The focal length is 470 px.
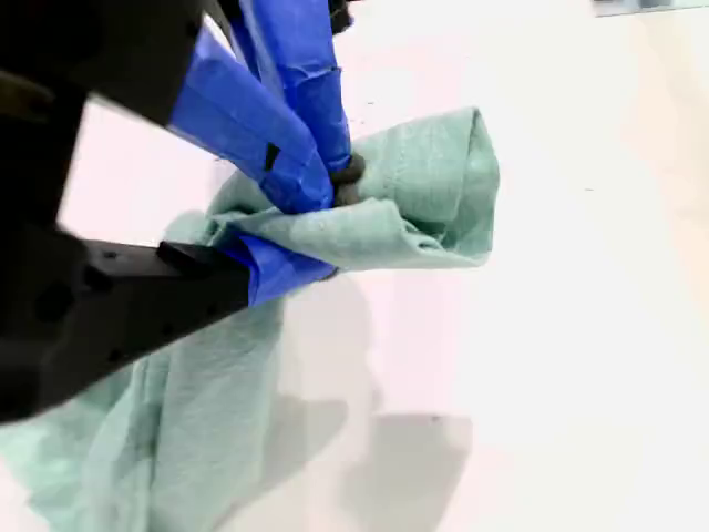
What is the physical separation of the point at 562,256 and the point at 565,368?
63mm

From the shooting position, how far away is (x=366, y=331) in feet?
0.72

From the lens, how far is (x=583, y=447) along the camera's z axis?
17.5 cm

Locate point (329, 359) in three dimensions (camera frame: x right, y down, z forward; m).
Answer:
(-0.022, 0.051, 0.214)

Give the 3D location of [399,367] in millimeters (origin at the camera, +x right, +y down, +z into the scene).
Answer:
(9, 53, 207)

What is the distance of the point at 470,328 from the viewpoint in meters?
0.21

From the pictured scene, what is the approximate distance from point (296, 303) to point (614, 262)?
0.503 ft

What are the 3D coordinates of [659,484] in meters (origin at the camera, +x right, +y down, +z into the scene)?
(0.094, 0.085, 0.165)

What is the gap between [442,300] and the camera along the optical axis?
226 millimetres

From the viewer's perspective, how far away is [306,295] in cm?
24.0

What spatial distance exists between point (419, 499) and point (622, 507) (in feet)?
0.22

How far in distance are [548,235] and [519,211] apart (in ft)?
0.08

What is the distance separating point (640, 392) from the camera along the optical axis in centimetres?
18.5

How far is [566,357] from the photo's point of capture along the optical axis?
0.20 m

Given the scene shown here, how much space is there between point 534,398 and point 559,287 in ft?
0.20

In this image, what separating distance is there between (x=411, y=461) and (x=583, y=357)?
0.272ft

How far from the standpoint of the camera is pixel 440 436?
0.18 metres

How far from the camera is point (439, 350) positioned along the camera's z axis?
0.687 feet
